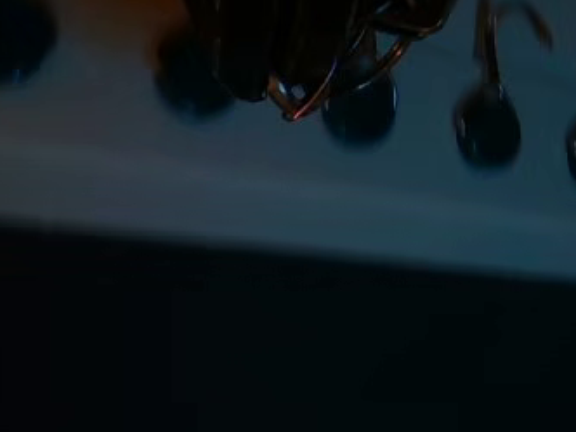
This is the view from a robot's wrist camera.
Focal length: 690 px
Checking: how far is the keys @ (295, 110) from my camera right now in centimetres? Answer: Maybe 11.0 centimeters.
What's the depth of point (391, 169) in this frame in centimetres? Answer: 17.1 centimeters from the camera.
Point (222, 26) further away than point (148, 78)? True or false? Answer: false
